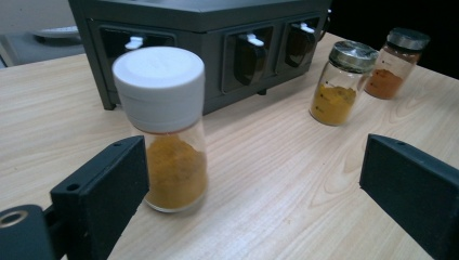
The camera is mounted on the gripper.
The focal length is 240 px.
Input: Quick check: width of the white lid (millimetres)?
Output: 54
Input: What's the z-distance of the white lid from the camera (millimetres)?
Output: 144
